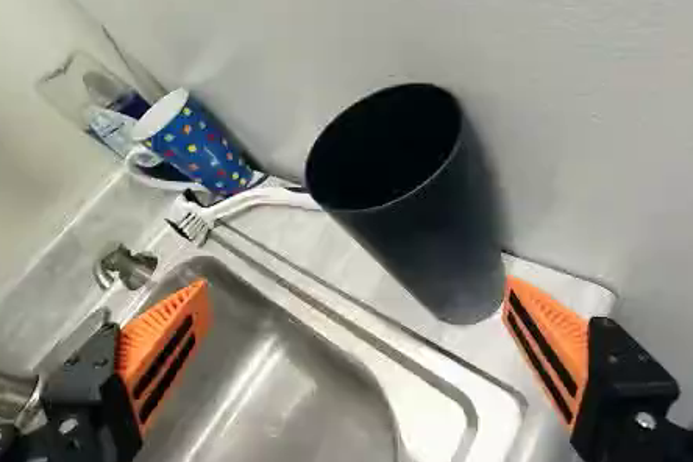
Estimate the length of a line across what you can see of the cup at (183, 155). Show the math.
True size ≈ 13.3 cm
Opposite edges: (146, 112), (215, 192)
Size in the image = √((215 - 146)² + (192 - 112)²) = 106 px
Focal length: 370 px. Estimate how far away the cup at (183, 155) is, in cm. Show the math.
Depth = focal length × true size / size in the image = 370 × 13.3 / 106 = 46.4 cm
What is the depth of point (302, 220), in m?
0.44
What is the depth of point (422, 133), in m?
0.22
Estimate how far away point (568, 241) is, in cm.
24.1
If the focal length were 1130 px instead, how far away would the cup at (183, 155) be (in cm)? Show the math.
Depth = focal length × true size / size in the image = 1130 × 13.3 / 106 = 141.8 cm
